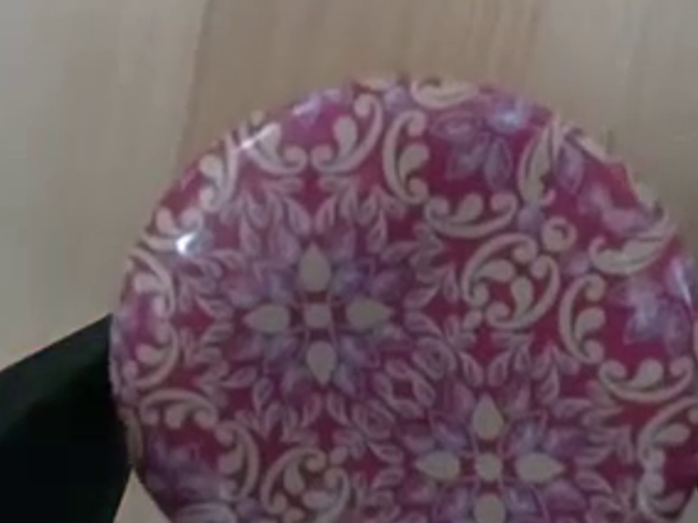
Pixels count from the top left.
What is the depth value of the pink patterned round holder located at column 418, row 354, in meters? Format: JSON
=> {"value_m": 0.081}
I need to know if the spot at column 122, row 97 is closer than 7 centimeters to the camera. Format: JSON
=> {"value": false}
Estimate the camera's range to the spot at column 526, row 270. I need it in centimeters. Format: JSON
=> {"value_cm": 7.9}
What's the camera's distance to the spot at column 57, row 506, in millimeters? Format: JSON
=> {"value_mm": 81}
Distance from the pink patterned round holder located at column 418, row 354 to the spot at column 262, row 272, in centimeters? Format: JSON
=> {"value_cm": 1.8}
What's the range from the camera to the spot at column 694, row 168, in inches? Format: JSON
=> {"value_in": 4.3}
